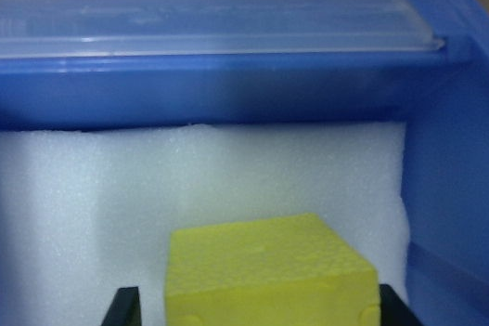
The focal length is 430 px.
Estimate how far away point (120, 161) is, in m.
0.165
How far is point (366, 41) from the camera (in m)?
0.136
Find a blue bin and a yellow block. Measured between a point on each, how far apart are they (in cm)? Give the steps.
Blue bin: pixel (82, 59), depth: about 12.9 cm
Yellow block: pixel (272, 293), depth: about 12.0 cm
Offset across the image: about 8.7 cm
Depth offset = 12.9 - 12.0 = 0.9 cm
Straight-line distance = sqrt(offset across the image^2 + depth offset^2) = sqrt(8.7^2 + 0.9^2) = 8.7 cm
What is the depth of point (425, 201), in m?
0.163
